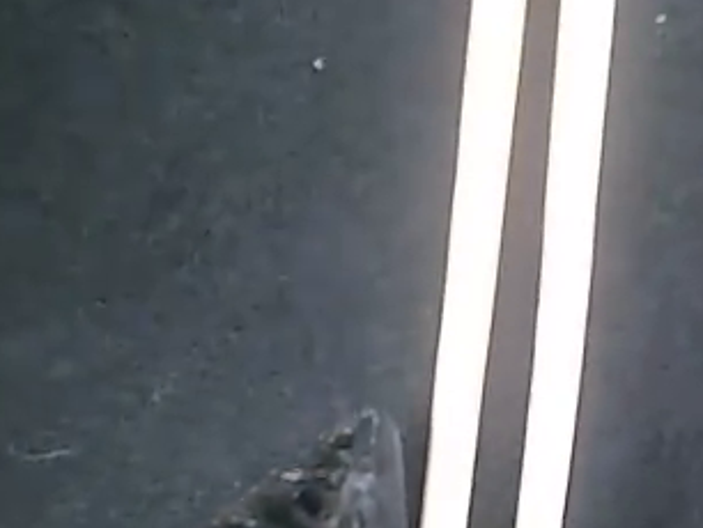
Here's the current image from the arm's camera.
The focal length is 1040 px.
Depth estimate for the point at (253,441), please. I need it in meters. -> 0.133m
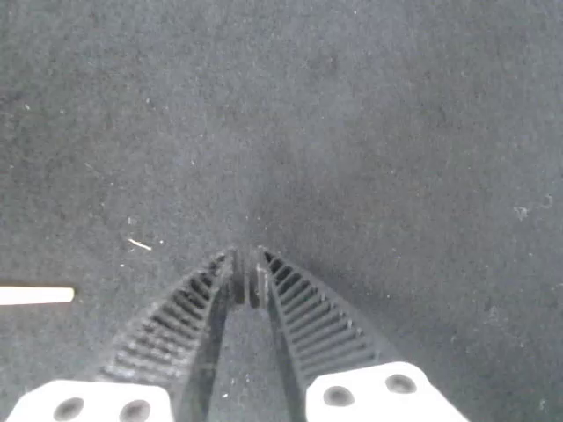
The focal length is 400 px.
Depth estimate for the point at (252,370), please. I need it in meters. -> 0.134m
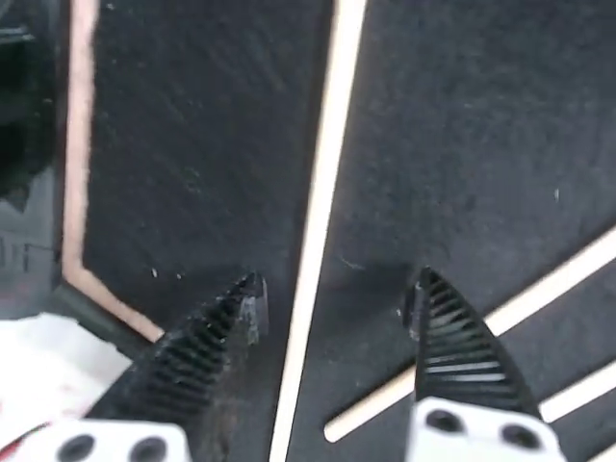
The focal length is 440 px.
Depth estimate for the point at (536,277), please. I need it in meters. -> 0.129m
